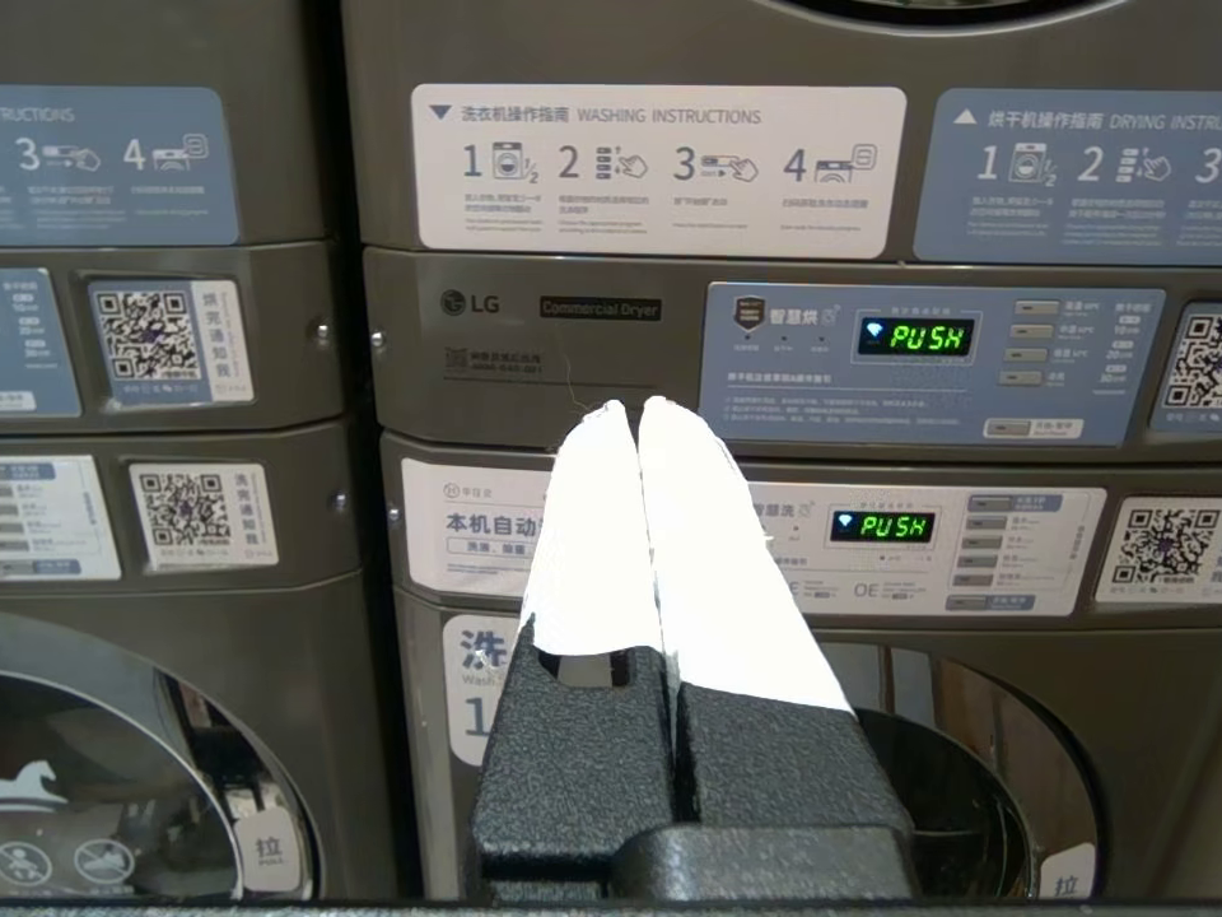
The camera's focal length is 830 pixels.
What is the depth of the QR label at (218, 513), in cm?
62.4
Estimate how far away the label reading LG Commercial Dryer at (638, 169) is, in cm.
49.1
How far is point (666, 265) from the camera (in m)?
0.507
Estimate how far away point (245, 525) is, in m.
0.629
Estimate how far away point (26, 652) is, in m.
0.672
